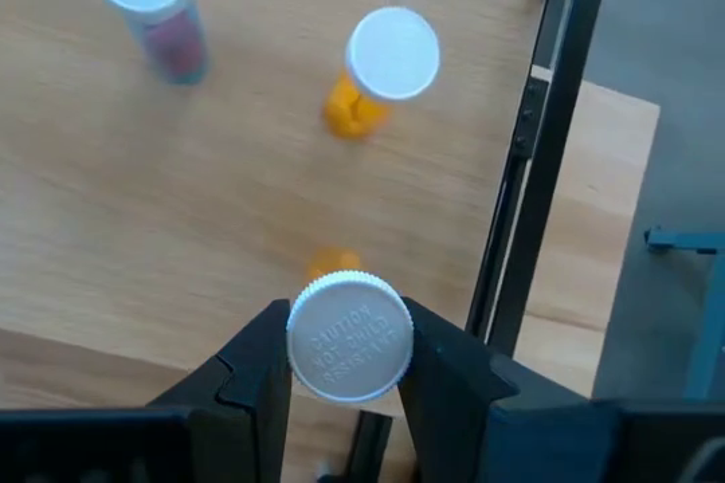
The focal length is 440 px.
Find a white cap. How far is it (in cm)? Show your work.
Position in the image: (351, 319)
Edges: (350, 271), (350, 403)
Apparent size = 403 - 271 = 132 px
Actual size ≈ 2.8 cm
Distance = focal length × actual size / apparent size = 440 × 2.8 / 132 = 9.3 cm
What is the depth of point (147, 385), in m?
0.321
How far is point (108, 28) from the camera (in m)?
0.172
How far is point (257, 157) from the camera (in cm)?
17.9
